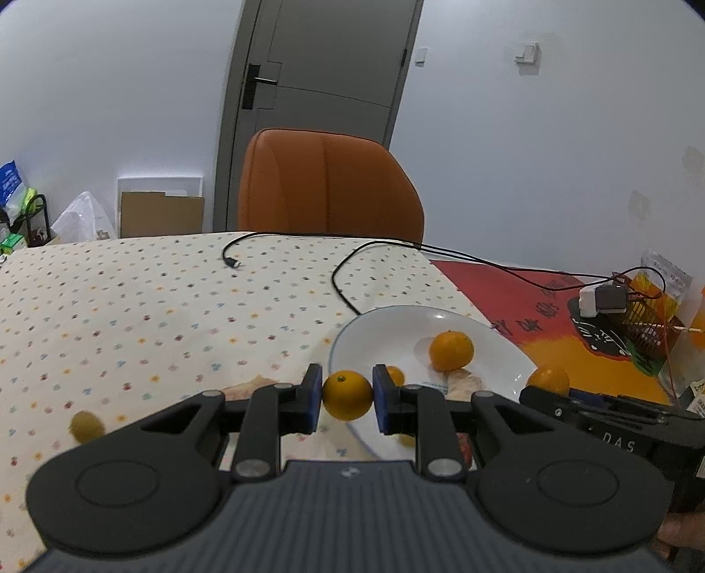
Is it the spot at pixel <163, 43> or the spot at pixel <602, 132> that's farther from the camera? The spot at pixel <163, 43>.
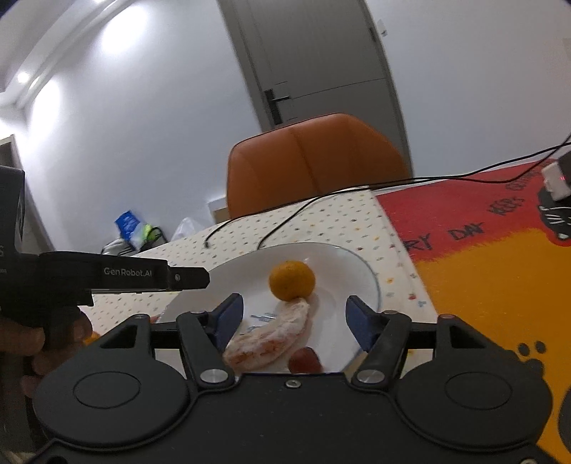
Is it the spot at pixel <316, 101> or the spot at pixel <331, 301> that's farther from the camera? The spot at pixel <316, 101>.
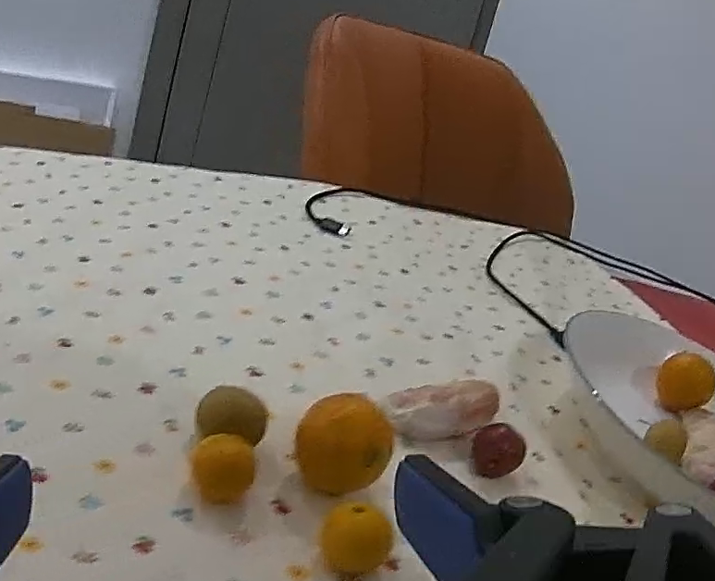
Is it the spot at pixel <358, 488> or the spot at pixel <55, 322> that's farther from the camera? The spot at pixel <55, 322>.
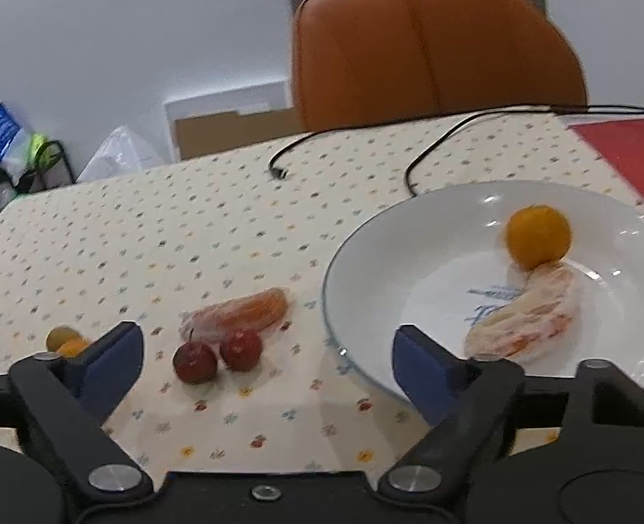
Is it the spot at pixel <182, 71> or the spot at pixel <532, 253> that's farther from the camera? The spot at pixel <182, 71>.
